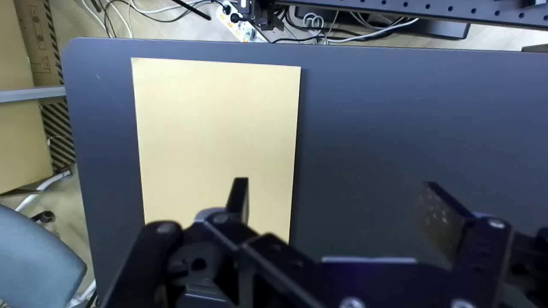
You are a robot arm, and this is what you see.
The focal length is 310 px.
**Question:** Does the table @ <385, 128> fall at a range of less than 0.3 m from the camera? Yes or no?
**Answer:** No

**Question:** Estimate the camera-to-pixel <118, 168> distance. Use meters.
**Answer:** 0.630 m from the camera.

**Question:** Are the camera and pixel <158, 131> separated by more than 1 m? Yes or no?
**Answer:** No

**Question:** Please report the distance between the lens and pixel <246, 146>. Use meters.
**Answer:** Roughly 0.558 m.

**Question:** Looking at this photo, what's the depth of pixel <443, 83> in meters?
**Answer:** Somewhere near 0.469 m.

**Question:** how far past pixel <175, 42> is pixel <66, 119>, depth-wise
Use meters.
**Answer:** Approximately 0.887 m.

